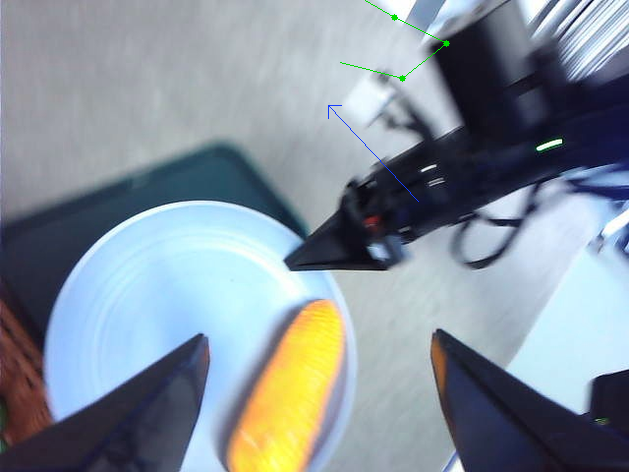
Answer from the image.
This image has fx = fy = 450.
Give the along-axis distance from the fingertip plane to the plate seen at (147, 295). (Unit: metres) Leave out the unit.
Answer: 0.162
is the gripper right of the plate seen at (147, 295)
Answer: Yes
